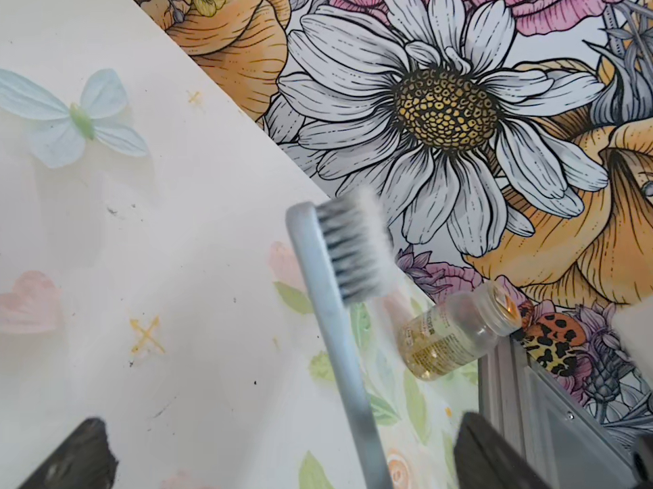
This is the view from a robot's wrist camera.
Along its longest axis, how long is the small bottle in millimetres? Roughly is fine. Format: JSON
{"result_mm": 106}
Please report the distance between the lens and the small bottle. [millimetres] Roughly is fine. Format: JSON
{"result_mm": 372}
